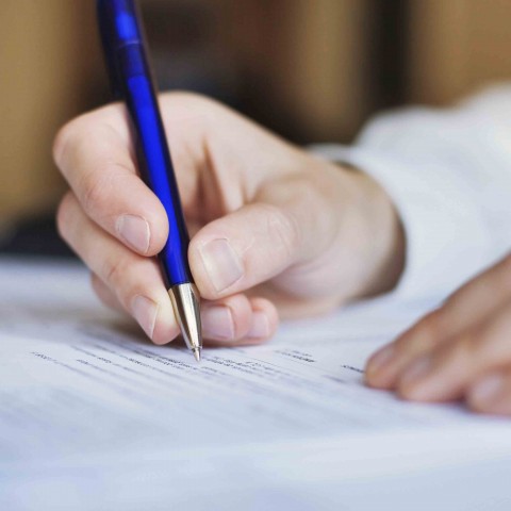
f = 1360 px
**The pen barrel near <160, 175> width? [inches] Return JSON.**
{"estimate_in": 0.3}

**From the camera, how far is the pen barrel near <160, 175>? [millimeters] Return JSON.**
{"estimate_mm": 422}

